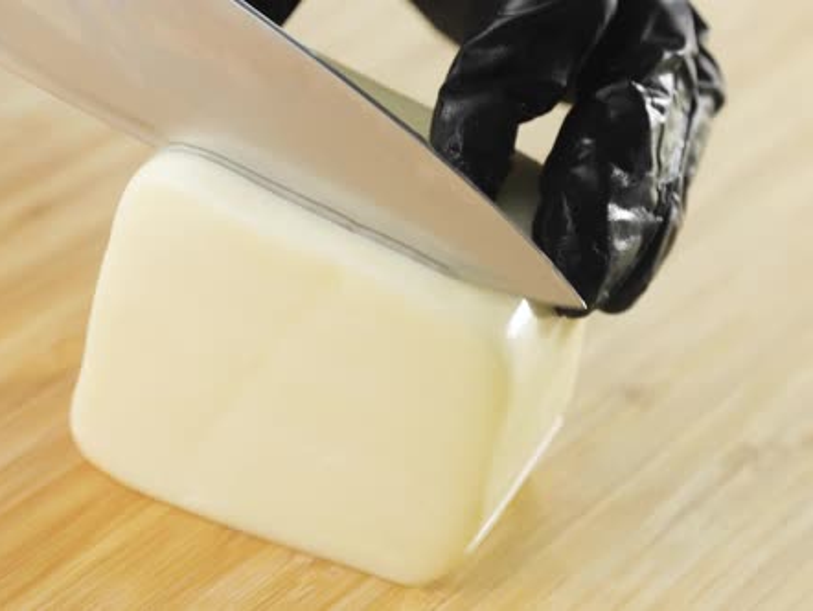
Camera distance of the surface at x=742, y=477? No need to be exact. Say it as you would aloud. fifty-nine centimetres
Does the surface at x=786, y=251 or the surface at x=506, y=289 sit farther from the camera? the surface at x=786, y=251
Less than 30 centimetres between the lens and the block of cheese? (Y/N) N
